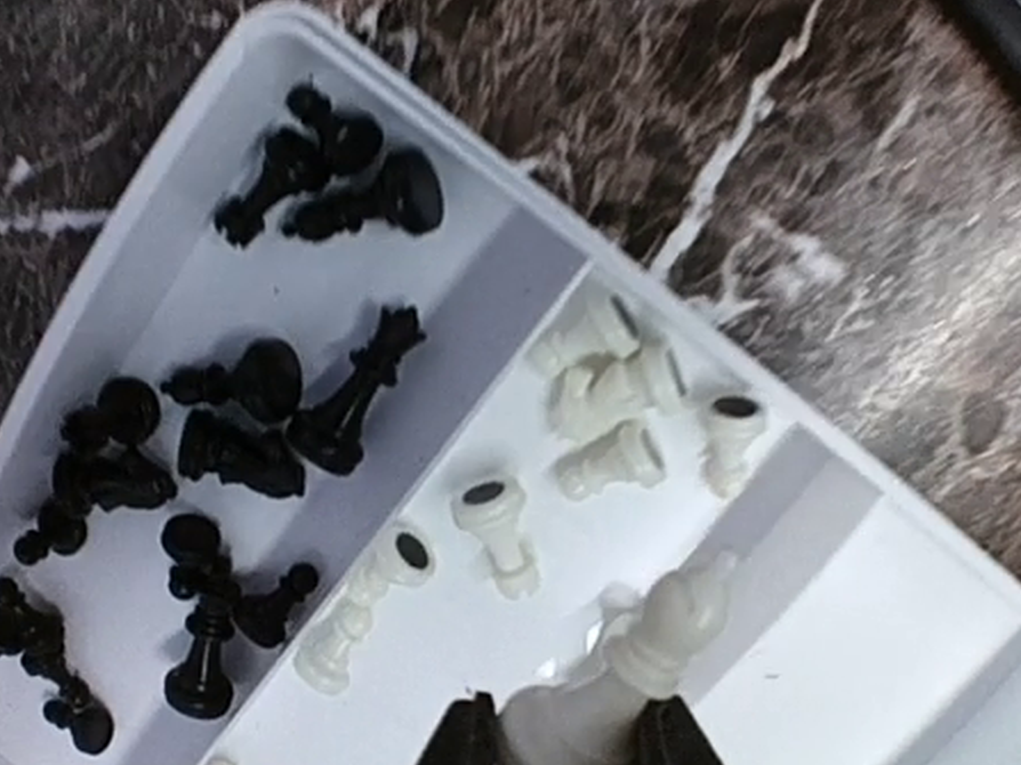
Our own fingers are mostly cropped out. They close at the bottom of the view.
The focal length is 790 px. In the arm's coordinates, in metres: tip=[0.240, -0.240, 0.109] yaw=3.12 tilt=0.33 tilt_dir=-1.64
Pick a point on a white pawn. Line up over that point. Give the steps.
White pawn: at (485, 510)
Spot straight below the gripper: (568, 728)
Offset right in the picture ≈ -0.017 m
Offset up in the picture ≈ 0.000 m
Picture right, in the arm's axes = (cos(yaw), sin(yaw)) = (cos(3.12), sin(3.12)) = (-1.000, 0.022)
Picture up, in the arm's axes = (-sin(yaw), cos(yaw)) = (-0.022, -1.000)
Move = offset right × picture right + offset up × picture up = -0.017 × (-1.000, 0.022) + 0.000 × (-0.022, -1.000) = (0.017, 0.000) m
New position = tip + move = (0.240, -0.240) + (0.017, 0.000) = (0.257, -0.240) m
Distance to move = √(0.017² + 0.000²) = 0.017 m
Lined up before the move (within 0.02 m)? 0.017 < 0.02, so yes
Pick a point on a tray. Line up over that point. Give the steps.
Tray: at (891, 697)
Spot straight below the gripper: (568, 728)
Offset right in the picture ≈ 0.096 m
Offset up in the picture ≈ -0.068 m (measured parallel to the ground, though from here the point appears above the landing spot)
Picture right, in the arm's axes = (cos(yaw), sin(yaw)) = (cos(3.12), sin(3.12)) = (-1.000, 0.022)
Picture up, in the arm's axes = (-sin(yaw), cos(yaw)) = (-0.022, -1.000)
Move = offset right × picture right + offset up × picture up = 0.096 × (-1.000, 0.022) + (-0.068) × (-0.022, -1.000) = (-0.095, 0.070) m
New position = tip + move = (0.240, -0.240) + (-0.095, 0.070) = (0.145, -0.170) m
Distance to move = √((-0.095)² + 0.070²) = 0.118 m
Lined up before the move (within 0.02 m)? 0.118 ≥ 0.02, so no
